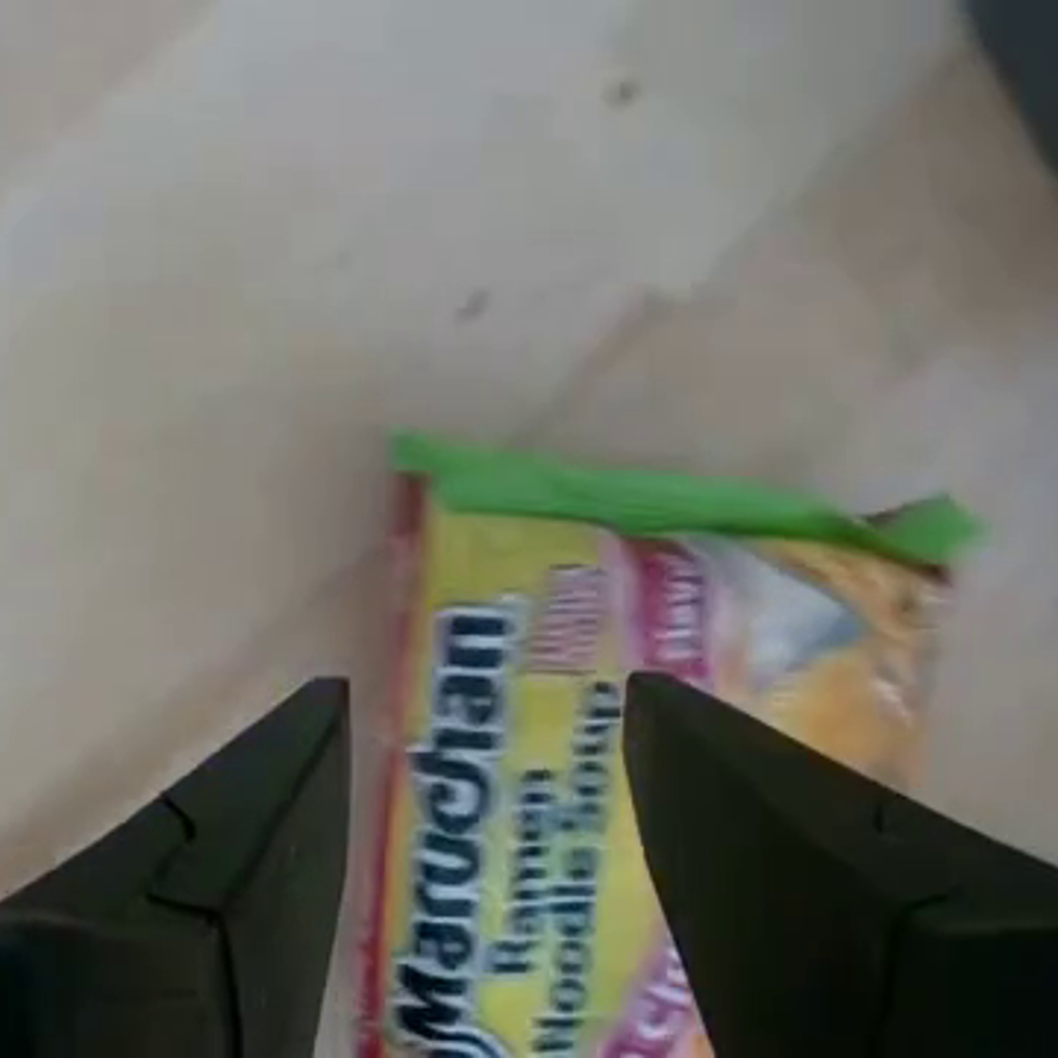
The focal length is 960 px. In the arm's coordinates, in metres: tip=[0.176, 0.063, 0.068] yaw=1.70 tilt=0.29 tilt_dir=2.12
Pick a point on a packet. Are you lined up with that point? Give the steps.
Packet: pixel (583, 574)
Going straight down, the gripper lands at: (348, 559)
Gap right in the picture ≈ 0.031 m
Gap up in the picture ≈ 0.004 m
Picture right, in the arm's axes = (cos(yaw), sin(yaw)) = (cos(1.70), sin(1.70)) = (-0.129, 0.992)
Picture up, in the arm's axes = (-sin(yaw), cos(yaw)) = (-0.992, -0.129)
Move = gap right × picture right + gap up × picture up = 0.031 × (-0.129, 0.992) + 0.004 × (-0.992, -0.129) = (-0.008, 0.030) m
New position = tip + move = (0.176, 0.063) + (-0.008, 0.030) = (0.168, 0.093) m
Distance to move = √((-0.008)² + 0.030²) = 0.031 m
Lined up (within 0.02 m)? 0.031 ≥ 0.02, so no
